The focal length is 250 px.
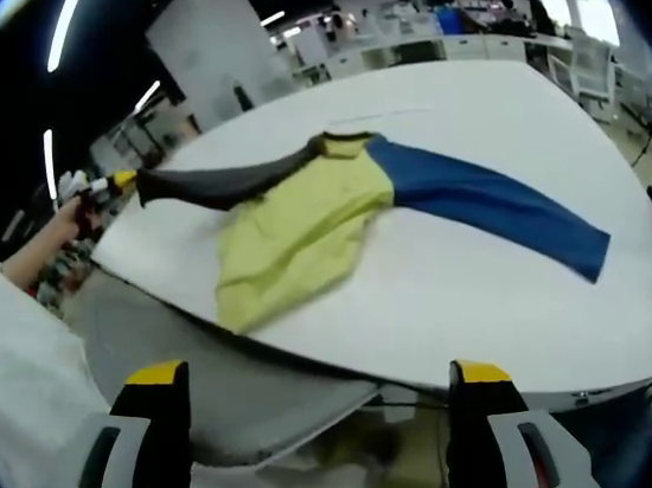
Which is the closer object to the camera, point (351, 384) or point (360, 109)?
point (351, 384)

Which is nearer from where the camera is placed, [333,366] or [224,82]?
[333,366]

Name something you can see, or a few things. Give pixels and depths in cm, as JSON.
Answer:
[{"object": "blue sleeve", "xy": [487, 207], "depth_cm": 26.9}, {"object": "white table", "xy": [475, 314], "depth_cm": 20.4}, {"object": "dark grey sleeve", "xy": [221, 180], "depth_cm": 44.4}]

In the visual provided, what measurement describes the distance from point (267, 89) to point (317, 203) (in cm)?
297.2

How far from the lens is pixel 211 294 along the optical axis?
37.0cm

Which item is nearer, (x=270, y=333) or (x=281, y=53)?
(x=270, y=333)

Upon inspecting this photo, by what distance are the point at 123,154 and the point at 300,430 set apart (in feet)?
21.405

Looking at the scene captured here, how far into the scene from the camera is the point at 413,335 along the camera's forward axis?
0.219m

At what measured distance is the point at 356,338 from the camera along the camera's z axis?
0.240m

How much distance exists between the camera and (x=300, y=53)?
206.9 centimetres

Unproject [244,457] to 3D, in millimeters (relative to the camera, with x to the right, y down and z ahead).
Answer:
(-34, 91, 74)

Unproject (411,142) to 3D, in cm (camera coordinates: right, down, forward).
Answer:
(16.3, -19.3, 43.1)

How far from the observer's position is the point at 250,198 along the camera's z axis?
47.1 cm

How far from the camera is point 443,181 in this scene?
1.040ft

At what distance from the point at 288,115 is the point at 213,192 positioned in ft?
2.000

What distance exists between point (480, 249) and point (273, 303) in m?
0.250

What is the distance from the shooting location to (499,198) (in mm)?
265

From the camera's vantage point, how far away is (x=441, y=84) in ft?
1.969
